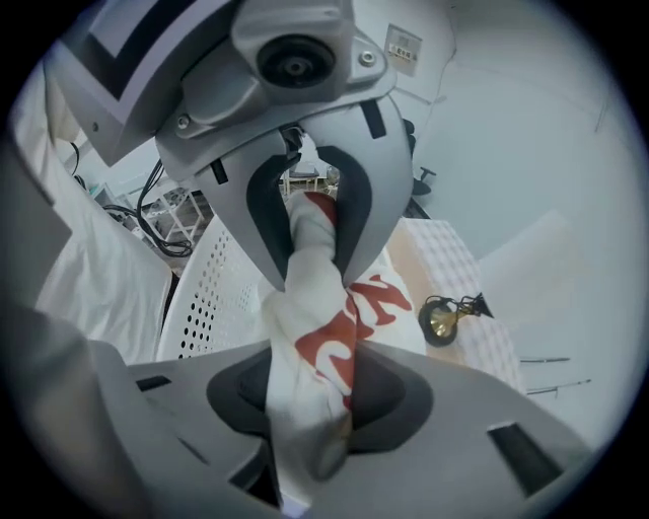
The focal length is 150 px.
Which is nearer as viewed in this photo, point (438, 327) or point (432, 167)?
point (438, 327)

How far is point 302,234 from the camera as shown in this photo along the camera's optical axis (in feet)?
0.322

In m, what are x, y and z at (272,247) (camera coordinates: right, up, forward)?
(-0.035, 0.007, 0.101)

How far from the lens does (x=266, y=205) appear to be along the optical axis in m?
0.094

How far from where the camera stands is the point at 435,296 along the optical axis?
386mm

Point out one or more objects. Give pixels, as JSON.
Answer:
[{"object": "garment", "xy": [381, 299]}]

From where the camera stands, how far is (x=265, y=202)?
0.306 feet

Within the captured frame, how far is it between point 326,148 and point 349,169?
0.70 inches

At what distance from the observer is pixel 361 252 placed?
0.104 metres

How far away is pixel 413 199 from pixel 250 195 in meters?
2.529

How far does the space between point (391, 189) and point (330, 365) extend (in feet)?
0.309

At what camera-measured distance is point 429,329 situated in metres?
0.325

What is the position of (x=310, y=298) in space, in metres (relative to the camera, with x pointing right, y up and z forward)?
(-0.006, -0.020, 0.073)

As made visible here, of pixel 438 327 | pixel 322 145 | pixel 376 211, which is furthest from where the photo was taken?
pixel 438 327

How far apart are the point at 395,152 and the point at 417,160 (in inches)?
100.92

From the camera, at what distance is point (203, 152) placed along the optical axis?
5.8 centimetres

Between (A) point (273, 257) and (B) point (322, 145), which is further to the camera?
(A) point (273, 257)

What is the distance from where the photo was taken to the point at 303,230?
0.321 ft
